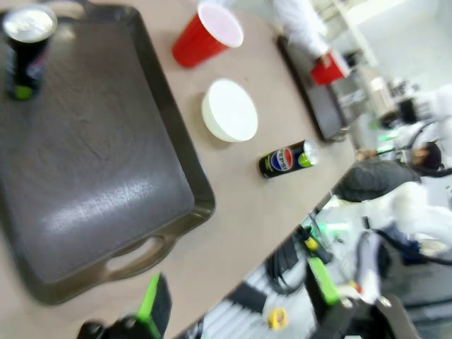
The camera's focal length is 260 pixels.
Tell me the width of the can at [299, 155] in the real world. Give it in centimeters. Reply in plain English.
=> The can at [299, 155] measures 4.5 centimetres across.
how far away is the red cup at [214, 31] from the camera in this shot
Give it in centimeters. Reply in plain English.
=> The estimated depth of the red cup at [214, 31] from the camera is 36.5 centimetres.
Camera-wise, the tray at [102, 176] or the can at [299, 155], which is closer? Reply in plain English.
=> Of the tray at [102, 176] and the can at [299, 155], nearest the camera position is the tray.
